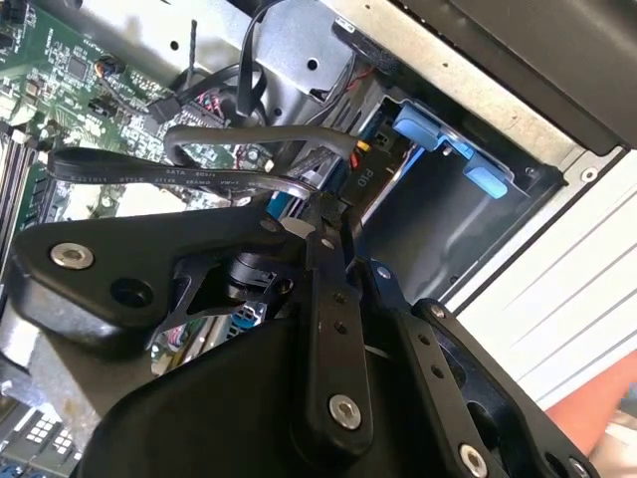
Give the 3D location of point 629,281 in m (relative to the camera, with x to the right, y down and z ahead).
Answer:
(0.269, 0.037, 0.336)

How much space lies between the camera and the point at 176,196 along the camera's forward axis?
0.300m

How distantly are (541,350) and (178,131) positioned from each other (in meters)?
0.386

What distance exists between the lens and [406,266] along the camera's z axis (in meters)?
0.212

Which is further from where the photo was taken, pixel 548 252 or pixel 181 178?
pixel 548 252

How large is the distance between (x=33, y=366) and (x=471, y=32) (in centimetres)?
13.1

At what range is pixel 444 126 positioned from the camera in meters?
0.140

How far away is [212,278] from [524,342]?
36.7 centimetres

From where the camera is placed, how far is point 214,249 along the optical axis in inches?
3.63

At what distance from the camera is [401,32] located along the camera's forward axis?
11.3cm

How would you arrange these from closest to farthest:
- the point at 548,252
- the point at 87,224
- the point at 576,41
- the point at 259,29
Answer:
the point at 87,224 → the point at 576,41 → the point at 259,29 → the point at 548,252

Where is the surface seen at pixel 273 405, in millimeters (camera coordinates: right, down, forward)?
(-8, 29, 68)

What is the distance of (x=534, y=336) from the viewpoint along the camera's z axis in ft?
1.222

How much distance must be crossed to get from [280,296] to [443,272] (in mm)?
100

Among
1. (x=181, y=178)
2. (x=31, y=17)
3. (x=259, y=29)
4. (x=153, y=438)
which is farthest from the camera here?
(x=31, y=17)

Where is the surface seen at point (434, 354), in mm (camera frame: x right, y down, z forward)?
(26, 26, 87)

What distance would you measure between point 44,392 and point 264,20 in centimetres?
16.6

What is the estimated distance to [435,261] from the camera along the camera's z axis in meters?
0.191

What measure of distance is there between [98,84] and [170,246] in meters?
0.246

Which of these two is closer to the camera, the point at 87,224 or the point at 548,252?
the point at 87,224

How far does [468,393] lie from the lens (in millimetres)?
99

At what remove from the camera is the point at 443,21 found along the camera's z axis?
0.362ft
